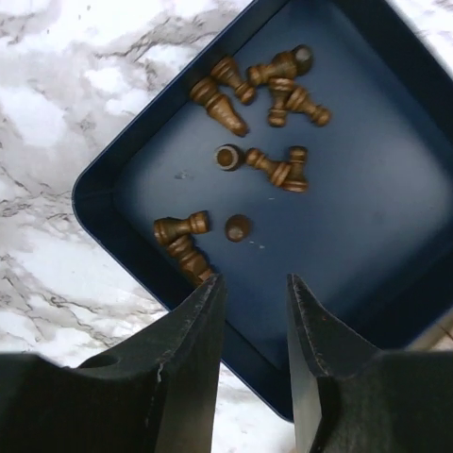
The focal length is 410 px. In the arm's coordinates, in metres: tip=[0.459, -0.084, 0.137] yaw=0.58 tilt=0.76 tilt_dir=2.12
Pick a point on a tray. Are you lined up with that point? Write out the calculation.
Tray: pixel (416, 211)
Where the gripper would land if lowered vertically: (257, 240)
Offset right in the image ≈ 0.102 m
Offset up in the image ≈ 0.018 m
Image right, in the arm's axes = (cos(yaw), sin(yaw)) = (cos(0.58), sin(0.58)) = (0.836, 0.548)
Image up, in the arm's axes = (-sin(yaw), cos(yaw)) = (-0.548, 0.836)
Move = offset right * image right + offset up * image up = 0.102 * (0.836, 0.548) + 0.018 * (-0.548, 0.836) = (0.075, 0.071) m
Target = tip + move = (0.459, -0.084) + (0.075, 0.071) = (0.534, -0.013) m
Length of the move = sqrt(0.075^2 + 0.071^2) = 0.103 m
Lined up (within 0.02 m)? 0.103 >= 0.02, so no
